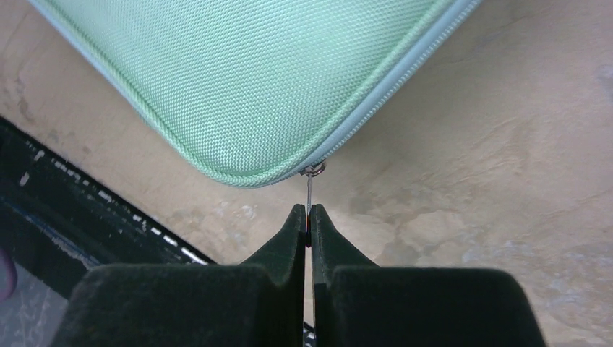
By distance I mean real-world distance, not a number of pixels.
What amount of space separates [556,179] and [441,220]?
0.073 meters

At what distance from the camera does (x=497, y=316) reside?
0.031 meters

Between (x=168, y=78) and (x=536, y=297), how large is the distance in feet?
0.840

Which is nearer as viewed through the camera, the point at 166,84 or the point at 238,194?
the point at 166,84

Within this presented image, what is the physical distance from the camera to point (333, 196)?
0.227 metres

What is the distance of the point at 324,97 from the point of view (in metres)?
0.123

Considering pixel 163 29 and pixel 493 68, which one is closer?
pixel 163 29

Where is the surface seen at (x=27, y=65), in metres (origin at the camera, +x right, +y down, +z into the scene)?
(-0.248, -0.099, 0.270)

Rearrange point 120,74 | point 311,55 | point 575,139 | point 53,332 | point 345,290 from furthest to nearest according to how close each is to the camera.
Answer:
point 53,332, point 575,139, point 120,74, point 311,55, point 345,290

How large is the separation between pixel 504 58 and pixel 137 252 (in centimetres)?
31.0

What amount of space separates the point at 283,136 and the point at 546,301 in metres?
0.209

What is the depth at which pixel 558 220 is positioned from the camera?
198 mm

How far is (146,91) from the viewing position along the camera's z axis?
0.143 meters

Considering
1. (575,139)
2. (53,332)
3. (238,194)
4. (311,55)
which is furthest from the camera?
(53,332)

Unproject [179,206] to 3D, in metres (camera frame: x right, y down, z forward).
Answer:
(-0.109, 0.022, 0.256)

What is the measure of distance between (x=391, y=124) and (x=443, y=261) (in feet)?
0.332

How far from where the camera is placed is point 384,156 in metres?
0.216

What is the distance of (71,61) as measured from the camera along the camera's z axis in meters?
0.260

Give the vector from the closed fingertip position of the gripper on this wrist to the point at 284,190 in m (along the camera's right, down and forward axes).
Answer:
(-0.019, -0.007, 0.085)

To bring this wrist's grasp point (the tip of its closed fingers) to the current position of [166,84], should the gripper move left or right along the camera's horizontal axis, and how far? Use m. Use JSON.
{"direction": "left", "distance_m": 0.064}

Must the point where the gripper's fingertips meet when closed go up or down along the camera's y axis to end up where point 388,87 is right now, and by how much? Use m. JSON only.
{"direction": "up", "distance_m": 0.050}

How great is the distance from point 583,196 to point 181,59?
241 mm

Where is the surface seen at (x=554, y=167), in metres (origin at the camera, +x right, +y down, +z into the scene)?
(0.152, -0.007, 0.195)

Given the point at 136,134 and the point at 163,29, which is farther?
the point at 136,134

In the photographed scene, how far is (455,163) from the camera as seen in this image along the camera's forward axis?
20.7 centimetres

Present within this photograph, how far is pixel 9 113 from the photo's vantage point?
0.281 m

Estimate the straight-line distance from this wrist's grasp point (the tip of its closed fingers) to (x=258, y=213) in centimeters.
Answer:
10.1
